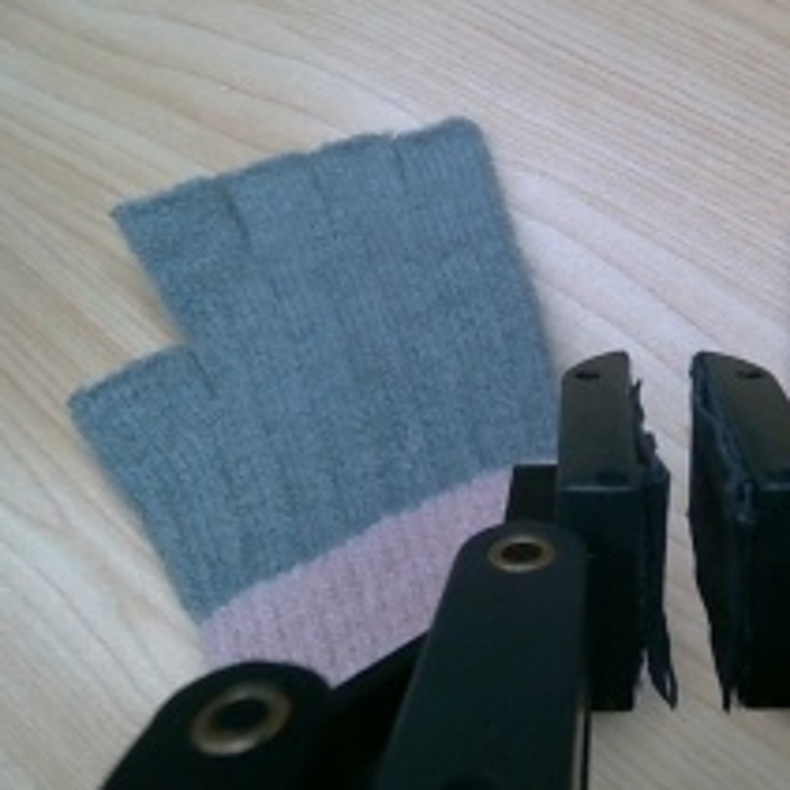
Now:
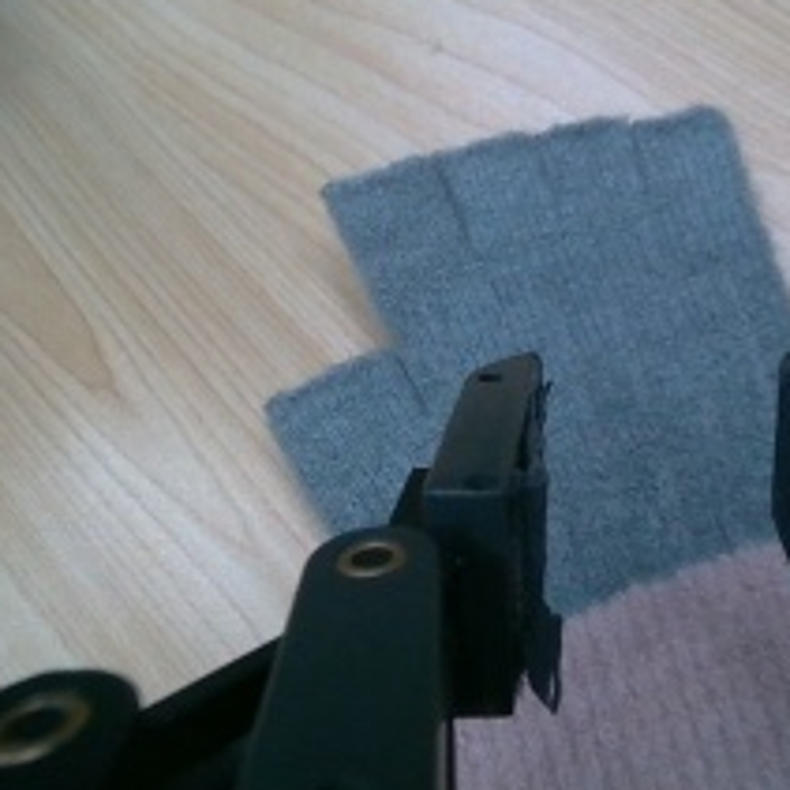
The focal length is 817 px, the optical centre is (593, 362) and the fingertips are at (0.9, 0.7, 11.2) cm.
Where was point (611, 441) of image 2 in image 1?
[368, 401]
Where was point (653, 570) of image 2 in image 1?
[402, 504]
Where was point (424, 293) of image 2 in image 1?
[210, 294]
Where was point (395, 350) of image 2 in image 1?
[187, 344]
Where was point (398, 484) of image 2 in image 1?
[189, 457]
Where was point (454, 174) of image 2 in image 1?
[236, 191]
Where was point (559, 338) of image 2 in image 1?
[327, 321]
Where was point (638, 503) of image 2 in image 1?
[391, 450]
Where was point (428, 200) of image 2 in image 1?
[211, 214]
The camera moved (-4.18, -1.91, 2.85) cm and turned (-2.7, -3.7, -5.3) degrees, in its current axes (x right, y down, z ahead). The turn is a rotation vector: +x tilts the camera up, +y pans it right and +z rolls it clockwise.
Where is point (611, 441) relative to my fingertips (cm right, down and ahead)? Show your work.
Match in image 1: (368, 401)
Lens distortion: small
Corrected for the turn = (368, 401) rotated by (2.7, 3.7, 5.3) degrees = (423, 344)
Disparity in x = 423 - 611 = -188 px
Pixels from centre = 423 - 593 = -170 px
Depth = (focal length * move right - pixels from centre * move ahead) / disparity = (817 * (-4.18) - (-170) * 2.85) / (-188) = (-3415.06 - (-484.5)) / (-188) = -2930.56 / (-188) = 15.6 cm
Right of the camera = (x - centre x) * depth / focal length = (611 - 593) * 15.6 / 817 = 0.3 cm
Down from the camera = (y - centre y) * depth / focal length = (441 - 362) * 15.6 / 817 = 1.5 cm
Offset = (right, down, depth) - fingertips = (0.3, 1.5, 15.6) - (0.9, 0.7, 11.2) = (-0.6, 0.8, 4.4) cm
Between the fingers? no
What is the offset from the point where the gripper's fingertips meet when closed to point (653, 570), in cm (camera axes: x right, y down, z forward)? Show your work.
Match in image 1: (402, 504)
Lens distortion: small
Corrected for the turn = (402, 504) rotated by (2.7, 3.7, 5.3) degrees = (448, 448)
Disparity in x = 448 - 653 = -205 px
Pixels from centre = 448 - 593 = -145 px
Depth = (focal length * move right - pixels from centre * move ahead) / disparity = (817 * (-4.18) - (-145) * 2.85) / (-205) = (-3415.06 - (-413.25)) / (-205) = -3001.81 / (-205) = 14.6 cm
Right of the camera = (x - centre x) * depth / focal length = (653 - 593) * 14.6 / 817 = 1.1 cm
Down from the camera = (y - centre y) * depth / focal length = (570 - 362) * 14.6 / 817 = 3.7 cm
Offset = (right, down, depth) - fingertips = (1.1, 3.7, 14.6) - (0.9, 0.7, 11.2) = (0.2, 3.0, 3.4) cm
Between the fingers? no
